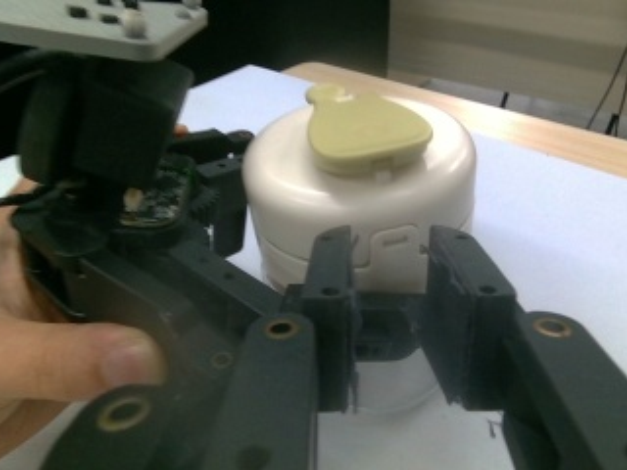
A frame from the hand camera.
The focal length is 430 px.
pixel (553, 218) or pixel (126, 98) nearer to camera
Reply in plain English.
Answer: Going with pixel (126, 98).
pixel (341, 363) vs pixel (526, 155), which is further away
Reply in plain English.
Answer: I'd go with pixel (526, 155).
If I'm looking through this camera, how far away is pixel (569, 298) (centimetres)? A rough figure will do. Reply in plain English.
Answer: Looks like 21 centimetres.
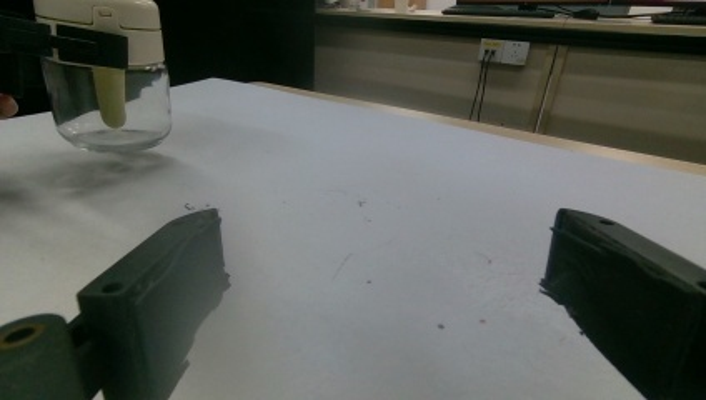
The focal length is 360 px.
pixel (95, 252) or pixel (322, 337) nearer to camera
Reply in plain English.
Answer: Going with pixel (322, 337).
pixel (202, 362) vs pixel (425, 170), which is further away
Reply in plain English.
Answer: I'd go with pixel (425, 170).
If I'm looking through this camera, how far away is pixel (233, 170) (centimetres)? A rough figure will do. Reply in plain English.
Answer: Looks like 33 centimetres.
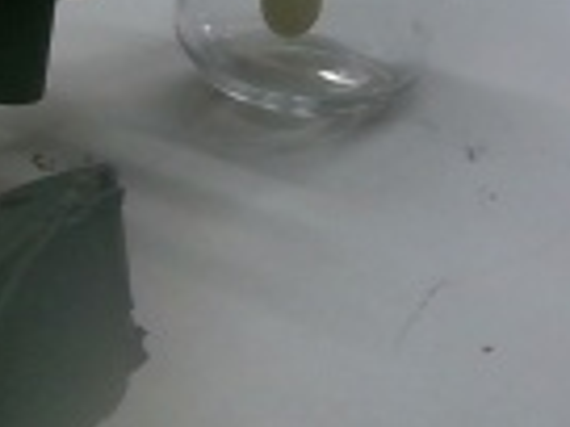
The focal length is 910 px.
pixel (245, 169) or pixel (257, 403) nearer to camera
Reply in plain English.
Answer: Going with pixel (257, 403).
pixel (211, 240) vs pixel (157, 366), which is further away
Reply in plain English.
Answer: I'd go with pixel (211, 240).
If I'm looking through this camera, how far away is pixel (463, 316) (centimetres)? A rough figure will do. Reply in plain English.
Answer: Looks like 21 centimetres.
